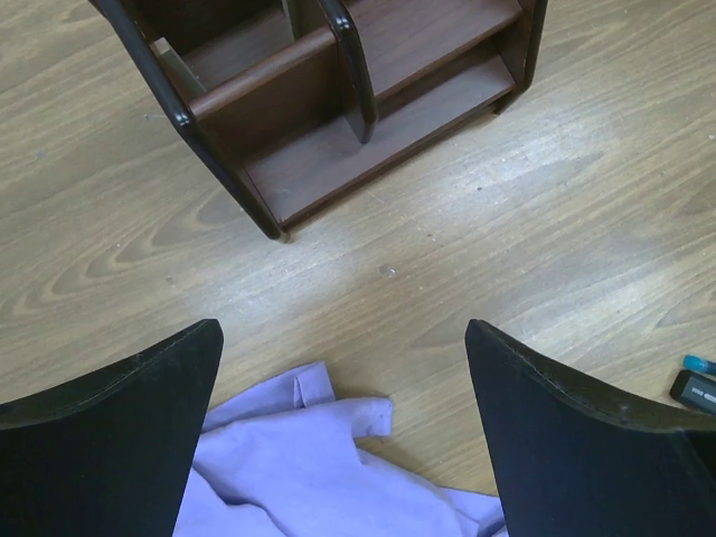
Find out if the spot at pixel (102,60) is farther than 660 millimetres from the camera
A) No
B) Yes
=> A
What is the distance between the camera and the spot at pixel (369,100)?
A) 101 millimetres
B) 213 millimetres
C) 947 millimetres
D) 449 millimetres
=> B
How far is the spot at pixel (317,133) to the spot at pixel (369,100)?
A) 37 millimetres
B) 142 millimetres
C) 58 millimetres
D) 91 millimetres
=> C
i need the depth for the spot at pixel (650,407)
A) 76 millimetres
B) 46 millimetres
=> A
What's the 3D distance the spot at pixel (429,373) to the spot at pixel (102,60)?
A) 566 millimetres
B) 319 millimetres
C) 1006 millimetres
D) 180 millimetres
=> B
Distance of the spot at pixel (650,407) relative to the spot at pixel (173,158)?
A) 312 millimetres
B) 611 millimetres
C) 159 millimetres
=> A
